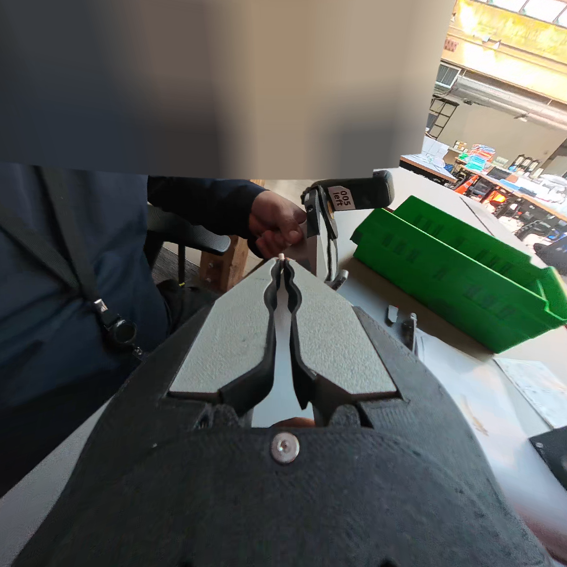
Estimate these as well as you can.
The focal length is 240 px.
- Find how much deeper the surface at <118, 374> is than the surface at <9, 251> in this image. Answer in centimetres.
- 10.6 cm
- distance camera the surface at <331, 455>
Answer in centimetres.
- 4.8 cm
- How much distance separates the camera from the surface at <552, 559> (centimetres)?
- 17.9 cm
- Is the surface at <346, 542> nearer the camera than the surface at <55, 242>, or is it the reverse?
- the surface at <346, 542>
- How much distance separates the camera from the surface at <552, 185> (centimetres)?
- 432.4 cm
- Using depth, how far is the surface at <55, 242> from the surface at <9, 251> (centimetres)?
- 3.4 cm
